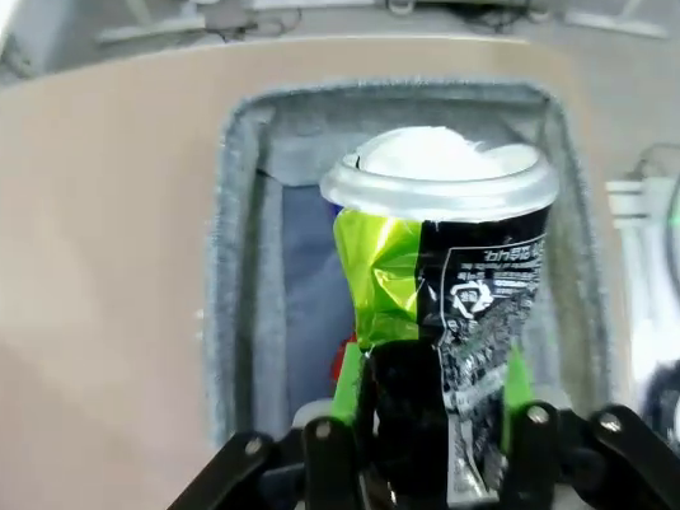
Along the viewing direction, how far away is the spot at (32, 257)? [cm] Format: JSON
Answer: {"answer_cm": 33.7}
How far off is the black-and-green printed can near (449, 276) from whoever took this picture? [cm] Format: JSON
Answer: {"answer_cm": 9.1}
How far is the basket near (230, 302) from where the picture was taken? [cm] Format: JSON
Answer: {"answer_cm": 25.4}
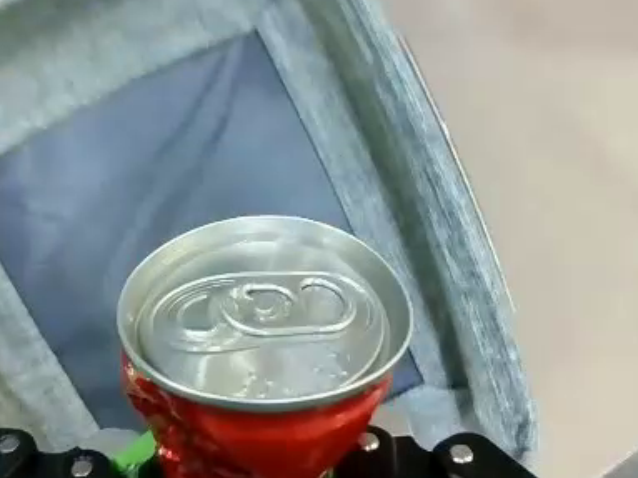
Along the viewing direction, how far away is the spot at (294, 59)? [cm] Format: JSON
Answer: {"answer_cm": 26.9}
How far off is the spot at (548, 227) from whoever took this picture? [cm] Format: JSON
Answer: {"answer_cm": 32.9}
How far is the red can near (269, 360) from where the picture was taken? [cm] Format: JSON
Answer: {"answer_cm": 10.5}
